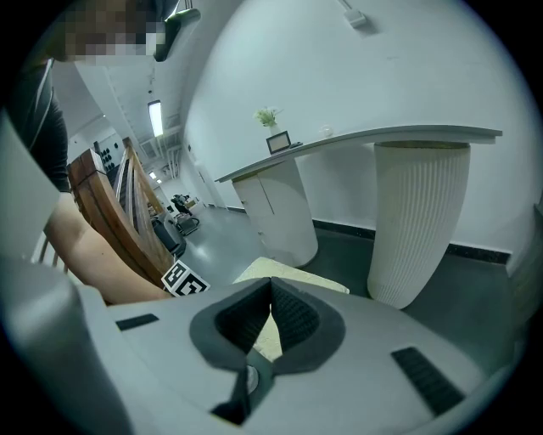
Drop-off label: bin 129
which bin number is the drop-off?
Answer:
The drop-off is bin 129.
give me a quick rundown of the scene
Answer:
It's an indoor space with white walls and a dark greenish floor, seen past a gripper with dark jaws. A long grey-topped table on thick white pedestals stands along the wall, with a small plant and a dark frame on top. On the left, a person's arm reaches in near wooden furniture, and a long room stretches away behind.
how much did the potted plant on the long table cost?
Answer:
The photo doesn't show a price, so I can't tell.
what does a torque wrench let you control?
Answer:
How tightly a fastener is turned.
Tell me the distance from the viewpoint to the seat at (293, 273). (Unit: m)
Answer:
0.37 meters
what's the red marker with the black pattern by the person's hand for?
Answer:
It's white with black, not red.
